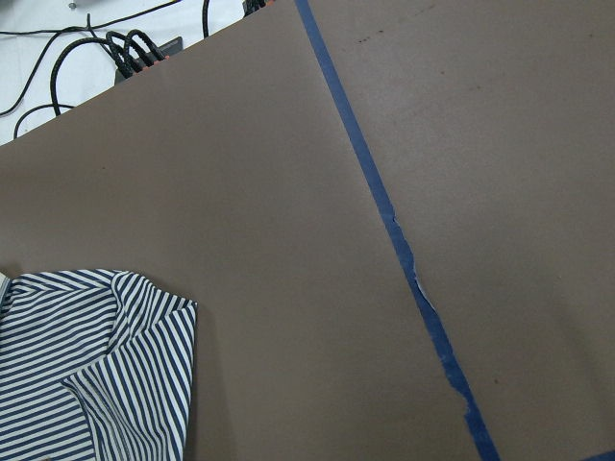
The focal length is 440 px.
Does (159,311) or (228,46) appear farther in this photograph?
(228,46)

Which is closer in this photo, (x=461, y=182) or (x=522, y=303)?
(x=522, y=303)

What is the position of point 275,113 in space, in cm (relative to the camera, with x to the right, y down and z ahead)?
(-2.7, -9.4, 36.2)

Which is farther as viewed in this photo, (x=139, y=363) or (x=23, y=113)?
(x=23, y=113)

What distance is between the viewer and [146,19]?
570 mm

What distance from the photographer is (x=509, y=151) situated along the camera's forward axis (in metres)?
0.303

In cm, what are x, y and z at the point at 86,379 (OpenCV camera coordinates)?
(-16.4, 11.1, 32.8)

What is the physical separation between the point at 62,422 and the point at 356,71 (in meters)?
0.356

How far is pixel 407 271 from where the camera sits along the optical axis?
0.987ft

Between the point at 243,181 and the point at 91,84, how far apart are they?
0.346 m

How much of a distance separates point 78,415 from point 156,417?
7.5 centimetres

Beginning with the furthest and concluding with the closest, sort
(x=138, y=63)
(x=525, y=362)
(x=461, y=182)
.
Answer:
(x=138, y=63), (x=461, y=182), (x=525, y=362)

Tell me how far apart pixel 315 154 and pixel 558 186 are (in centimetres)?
16.9

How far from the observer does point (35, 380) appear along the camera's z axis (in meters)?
0.357

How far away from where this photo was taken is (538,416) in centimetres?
25.9

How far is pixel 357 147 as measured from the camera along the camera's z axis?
334mm

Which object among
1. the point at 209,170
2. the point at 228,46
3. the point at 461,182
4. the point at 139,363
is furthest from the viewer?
the point at 228,46

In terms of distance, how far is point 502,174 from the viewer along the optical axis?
0.985ft

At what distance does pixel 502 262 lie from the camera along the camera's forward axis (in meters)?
0.286

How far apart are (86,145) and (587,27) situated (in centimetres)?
41.6

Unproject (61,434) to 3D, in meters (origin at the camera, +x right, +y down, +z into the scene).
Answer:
(-0.189, 0.158, 0.340)

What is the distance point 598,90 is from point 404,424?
254 millimetres

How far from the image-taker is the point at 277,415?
0.985 feet
